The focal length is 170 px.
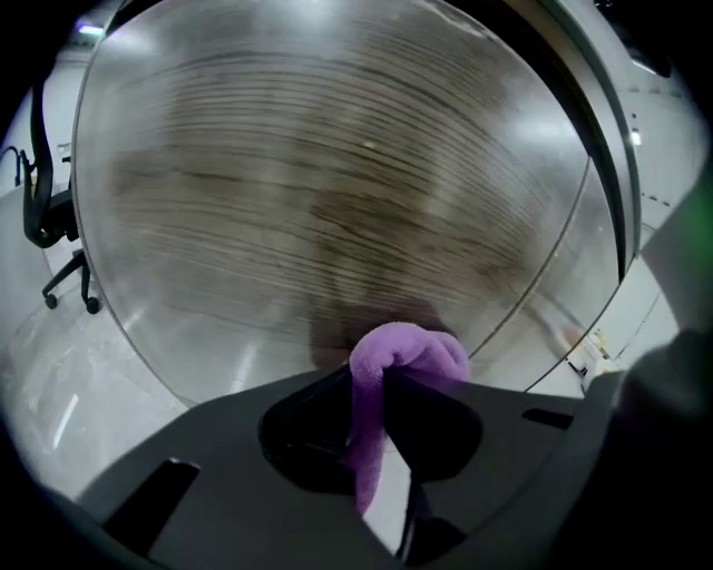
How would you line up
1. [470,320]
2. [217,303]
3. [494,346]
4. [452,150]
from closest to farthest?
[452,150] → [217,303] → [470,320] → [494,346]

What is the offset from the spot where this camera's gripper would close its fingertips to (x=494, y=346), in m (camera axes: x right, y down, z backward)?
(0.116, 0.004, -0.015)

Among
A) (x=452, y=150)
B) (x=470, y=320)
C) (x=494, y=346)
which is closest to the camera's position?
(x=452, y=150)

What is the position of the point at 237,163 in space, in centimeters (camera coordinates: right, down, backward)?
(-4.4, -4.4, -4.5)

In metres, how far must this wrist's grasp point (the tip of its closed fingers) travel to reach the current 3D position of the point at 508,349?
0.15

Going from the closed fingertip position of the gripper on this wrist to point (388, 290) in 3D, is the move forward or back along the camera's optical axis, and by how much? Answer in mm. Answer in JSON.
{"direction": "back", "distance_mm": 30}

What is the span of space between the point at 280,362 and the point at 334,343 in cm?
4.7

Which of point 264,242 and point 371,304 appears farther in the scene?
point 371,304

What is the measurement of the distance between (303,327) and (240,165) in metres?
0.08

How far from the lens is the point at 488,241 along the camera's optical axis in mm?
69

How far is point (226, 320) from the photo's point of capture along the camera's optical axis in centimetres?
8.5

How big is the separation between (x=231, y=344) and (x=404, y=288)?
0.389ft

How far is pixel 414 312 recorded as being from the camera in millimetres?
90

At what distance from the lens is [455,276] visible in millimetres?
79

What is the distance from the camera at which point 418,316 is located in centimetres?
9.2

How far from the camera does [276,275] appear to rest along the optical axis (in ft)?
0.24

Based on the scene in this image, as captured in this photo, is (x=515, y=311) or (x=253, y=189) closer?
(x=253, y=189)

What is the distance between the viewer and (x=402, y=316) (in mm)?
91

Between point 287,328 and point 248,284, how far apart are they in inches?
1.31

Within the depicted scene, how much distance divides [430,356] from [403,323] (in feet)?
0.10

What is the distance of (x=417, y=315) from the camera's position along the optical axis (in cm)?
9.2

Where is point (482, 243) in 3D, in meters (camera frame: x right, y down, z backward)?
(0.060, -0.020, -0.070)

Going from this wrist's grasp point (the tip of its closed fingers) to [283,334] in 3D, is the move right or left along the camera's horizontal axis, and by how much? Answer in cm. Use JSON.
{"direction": "left", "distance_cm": 5.3}

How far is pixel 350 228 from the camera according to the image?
0.06m

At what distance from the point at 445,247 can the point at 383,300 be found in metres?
0.04

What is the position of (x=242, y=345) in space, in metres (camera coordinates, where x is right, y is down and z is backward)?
(-0.079, 0.041, -0.097)

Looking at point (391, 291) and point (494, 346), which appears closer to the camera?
point (391, 291)
